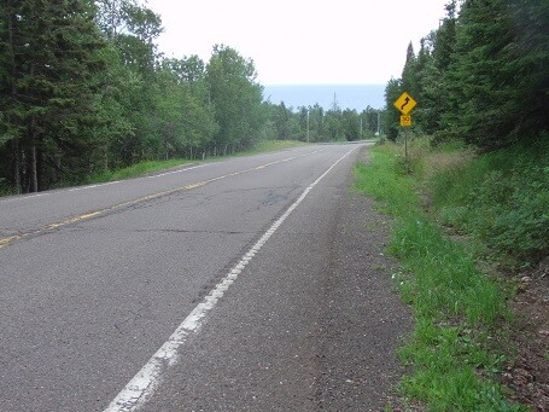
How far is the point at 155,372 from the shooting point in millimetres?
3527

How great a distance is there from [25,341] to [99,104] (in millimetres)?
22655

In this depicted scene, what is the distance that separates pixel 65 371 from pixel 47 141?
2063cm

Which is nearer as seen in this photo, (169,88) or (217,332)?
(217,332)

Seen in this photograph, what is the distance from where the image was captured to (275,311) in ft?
15.8

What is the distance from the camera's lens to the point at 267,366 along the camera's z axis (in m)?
3.69

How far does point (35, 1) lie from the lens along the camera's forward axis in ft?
66.3

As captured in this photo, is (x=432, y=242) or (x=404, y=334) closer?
(x=404, y=334)

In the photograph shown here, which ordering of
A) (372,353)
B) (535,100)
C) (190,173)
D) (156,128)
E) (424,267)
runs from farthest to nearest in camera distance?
(156,128) > (190,173) > (535,100) > (424,267) > (372,353)

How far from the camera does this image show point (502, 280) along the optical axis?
18.6 ft

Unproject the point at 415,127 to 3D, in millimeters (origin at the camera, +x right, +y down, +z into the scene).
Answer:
(9375, -5200, 34276)

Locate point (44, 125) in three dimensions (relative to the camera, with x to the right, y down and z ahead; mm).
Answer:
(-9352, -3286, 21492)

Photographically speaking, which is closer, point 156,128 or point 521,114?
point 521,114

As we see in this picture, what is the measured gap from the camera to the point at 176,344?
3.99 meters

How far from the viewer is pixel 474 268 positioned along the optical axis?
19.3 feet

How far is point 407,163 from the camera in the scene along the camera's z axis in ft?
66.7

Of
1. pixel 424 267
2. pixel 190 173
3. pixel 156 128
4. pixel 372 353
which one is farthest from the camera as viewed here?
pixel 156 128

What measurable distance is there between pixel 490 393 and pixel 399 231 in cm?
467

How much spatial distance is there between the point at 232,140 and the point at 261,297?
199ft

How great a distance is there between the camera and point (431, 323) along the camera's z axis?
14.4 ft

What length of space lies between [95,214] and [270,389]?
7.53m

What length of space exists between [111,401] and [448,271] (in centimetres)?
381

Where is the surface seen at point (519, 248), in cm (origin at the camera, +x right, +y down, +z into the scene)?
(295, 51, 618)
